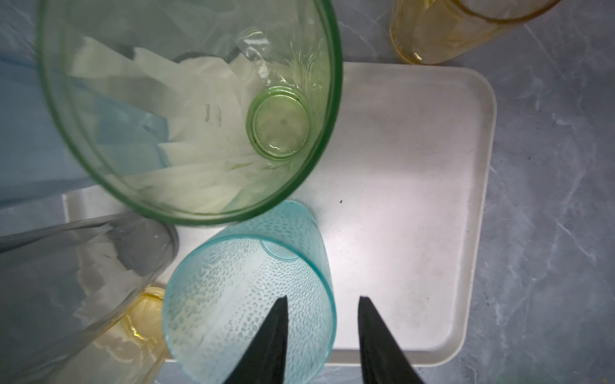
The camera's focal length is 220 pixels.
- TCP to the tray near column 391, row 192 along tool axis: 118 mm
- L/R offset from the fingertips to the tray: 69 mm to the right
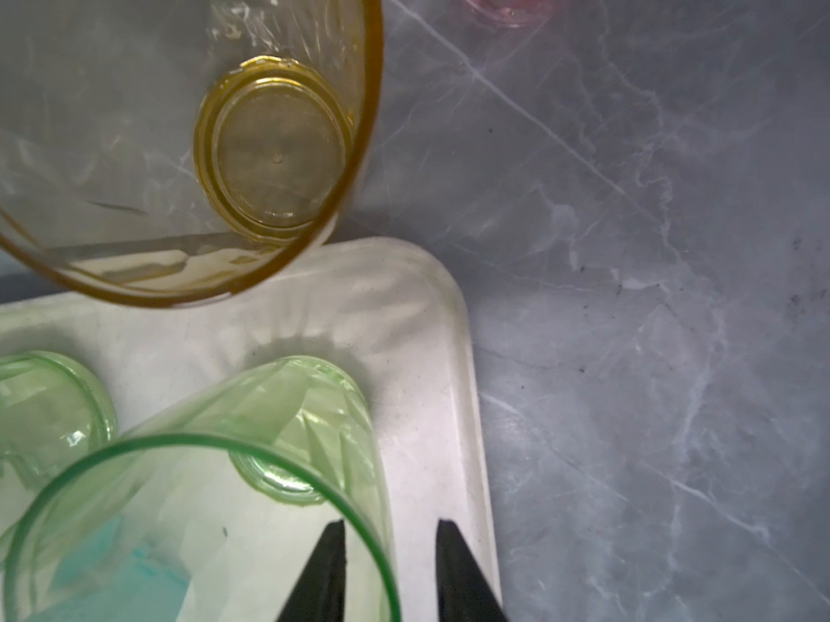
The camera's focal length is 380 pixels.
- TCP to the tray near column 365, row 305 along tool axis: 84 mm
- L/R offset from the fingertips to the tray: 7 mm to the left
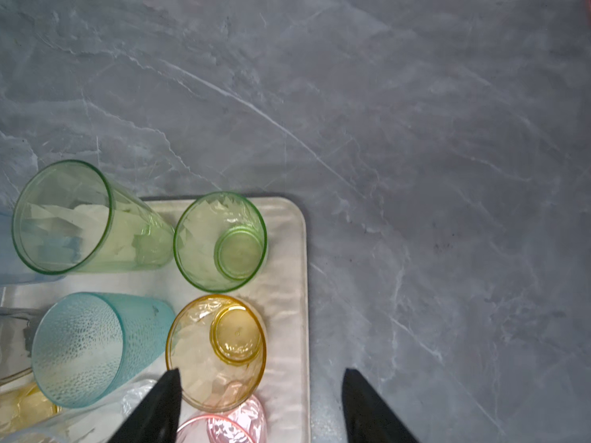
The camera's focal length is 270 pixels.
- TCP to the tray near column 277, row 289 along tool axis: 183 mm
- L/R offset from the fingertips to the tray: 25 mm to the right
